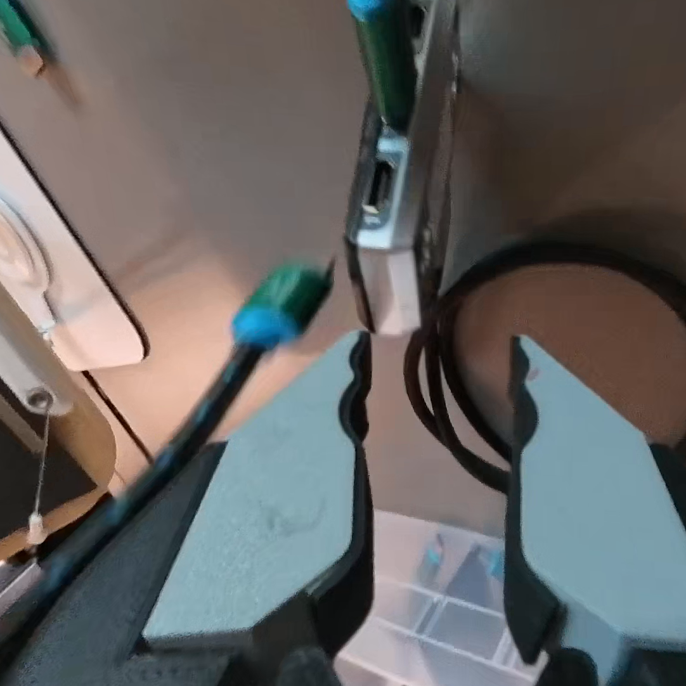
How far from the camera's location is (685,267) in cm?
15.9

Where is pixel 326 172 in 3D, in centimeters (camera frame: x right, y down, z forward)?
(-0.3, -7.3, 23.6)

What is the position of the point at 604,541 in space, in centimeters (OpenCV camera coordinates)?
(3.8, 2.9, 6.6)

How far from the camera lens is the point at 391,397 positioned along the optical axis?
11.24 inches

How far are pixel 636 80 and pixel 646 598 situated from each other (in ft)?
0.496

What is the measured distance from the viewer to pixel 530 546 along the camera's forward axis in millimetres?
67

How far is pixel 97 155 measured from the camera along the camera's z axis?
1.086 feet

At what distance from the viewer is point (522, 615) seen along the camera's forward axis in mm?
68

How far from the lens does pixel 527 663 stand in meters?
0.076

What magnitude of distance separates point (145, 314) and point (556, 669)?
1.256 feet

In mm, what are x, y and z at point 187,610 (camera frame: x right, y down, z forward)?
(-19, 35, 68)

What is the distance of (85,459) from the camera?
1.111 ft

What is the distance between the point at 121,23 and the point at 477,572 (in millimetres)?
321

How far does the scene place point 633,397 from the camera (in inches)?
7.58

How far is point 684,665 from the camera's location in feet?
0.164
